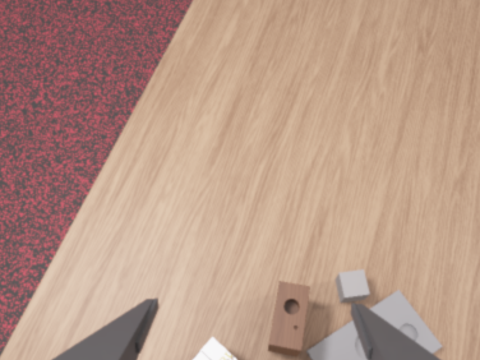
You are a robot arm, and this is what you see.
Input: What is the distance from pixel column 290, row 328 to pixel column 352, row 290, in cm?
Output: 9 cm
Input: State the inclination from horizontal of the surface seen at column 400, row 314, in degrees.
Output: 0 degrees
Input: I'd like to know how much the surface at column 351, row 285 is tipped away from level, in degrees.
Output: 0 degrees
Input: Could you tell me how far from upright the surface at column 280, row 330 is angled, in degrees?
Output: 90 degrees
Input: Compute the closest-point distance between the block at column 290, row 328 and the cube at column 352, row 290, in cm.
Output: 4 cm
